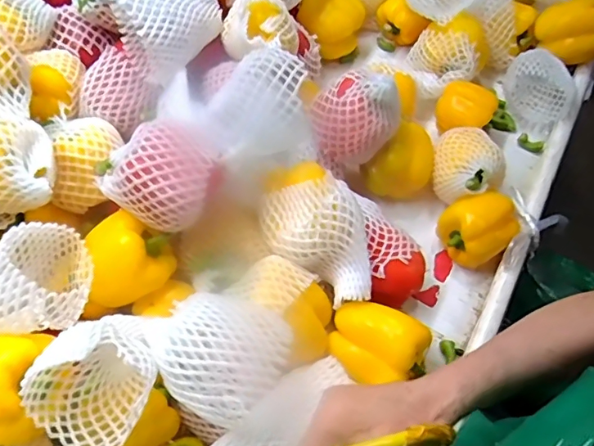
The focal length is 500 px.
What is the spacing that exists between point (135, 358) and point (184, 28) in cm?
35.4

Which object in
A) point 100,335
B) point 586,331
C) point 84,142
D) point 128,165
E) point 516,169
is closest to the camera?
point 586,331

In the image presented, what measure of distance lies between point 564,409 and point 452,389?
66 millimetres

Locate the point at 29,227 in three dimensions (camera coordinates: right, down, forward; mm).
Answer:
(-232, 4, 435)

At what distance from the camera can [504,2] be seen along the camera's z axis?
2.380ft

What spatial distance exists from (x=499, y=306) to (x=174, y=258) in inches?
13.90

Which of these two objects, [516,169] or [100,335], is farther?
[516,169]

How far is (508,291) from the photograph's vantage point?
550 mm

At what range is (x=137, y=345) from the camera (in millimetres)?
400

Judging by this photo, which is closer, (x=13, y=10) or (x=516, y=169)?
(x=13, y=10)

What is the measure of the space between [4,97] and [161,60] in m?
0.16

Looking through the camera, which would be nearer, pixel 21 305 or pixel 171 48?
pixel 21 305

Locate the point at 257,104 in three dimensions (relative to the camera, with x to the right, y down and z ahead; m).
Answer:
(-0.037, -0.112, 0.469)

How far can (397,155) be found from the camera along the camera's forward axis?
587 mm

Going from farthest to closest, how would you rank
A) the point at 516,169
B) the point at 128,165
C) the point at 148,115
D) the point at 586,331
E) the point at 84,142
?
the point at 516,169 → the point at 148,115 → the point at 84,142 → the point at 128,165 → the point at 586,331

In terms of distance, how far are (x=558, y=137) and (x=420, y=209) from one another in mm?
226

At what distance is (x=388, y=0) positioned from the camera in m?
0.77

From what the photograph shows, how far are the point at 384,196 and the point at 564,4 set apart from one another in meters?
0.40

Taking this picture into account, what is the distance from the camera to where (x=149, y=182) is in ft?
1.41

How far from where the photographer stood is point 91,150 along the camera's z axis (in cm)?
51.2

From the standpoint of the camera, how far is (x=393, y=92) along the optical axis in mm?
528

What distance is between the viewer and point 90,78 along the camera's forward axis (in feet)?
1.82

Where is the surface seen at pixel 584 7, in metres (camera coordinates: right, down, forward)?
(0.417, -0.311, 0.715)
